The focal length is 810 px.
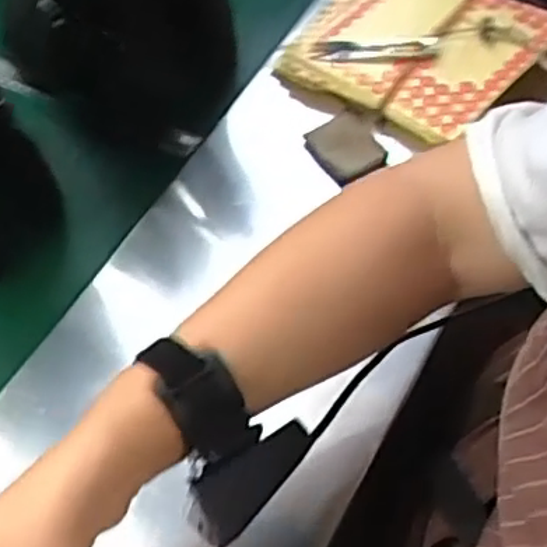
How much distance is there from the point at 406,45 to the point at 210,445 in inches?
17.19

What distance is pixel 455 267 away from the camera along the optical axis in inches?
16.79

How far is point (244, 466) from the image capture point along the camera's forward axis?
40.0 centimetres

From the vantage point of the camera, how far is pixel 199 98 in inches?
33.49

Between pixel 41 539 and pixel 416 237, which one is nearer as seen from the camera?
pixel 41 539

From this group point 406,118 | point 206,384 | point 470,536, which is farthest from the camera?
point 406,118

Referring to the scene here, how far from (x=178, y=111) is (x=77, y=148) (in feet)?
0.620

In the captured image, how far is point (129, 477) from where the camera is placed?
1.251ft

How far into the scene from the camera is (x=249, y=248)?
0.902 m

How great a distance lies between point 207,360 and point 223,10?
47.8 cm

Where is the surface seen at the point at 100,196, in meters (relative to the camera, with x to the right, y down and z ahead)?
(-0.151, -0.067, 0.700)

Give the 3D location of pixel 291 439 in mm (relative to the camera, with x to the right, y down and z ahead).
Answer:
(9, 85, 414)

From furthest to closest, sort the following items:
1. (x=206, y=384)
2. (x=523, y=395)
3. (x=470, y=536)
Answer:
(x=470, y=536)
(x=206, y=384)
(x=523, y=395)

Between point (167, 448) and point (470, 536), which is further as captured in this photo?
point (470, 536)

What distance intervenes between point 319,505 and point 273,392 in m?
0.136

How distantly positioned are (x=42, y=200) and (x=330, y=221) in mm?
334

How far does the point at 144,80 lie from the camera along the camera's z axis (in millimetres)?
800

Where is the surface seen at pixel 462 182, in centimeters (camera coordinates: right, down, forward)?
(9.8, -4.7, 42.3)

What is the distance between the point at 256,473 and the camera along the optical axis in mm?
403

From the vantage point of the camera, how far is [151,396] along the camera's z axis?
376 mm

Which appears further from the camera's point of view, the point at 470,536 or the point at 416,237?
the point at 470,536

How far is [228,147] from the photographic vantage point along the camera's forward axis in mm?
792
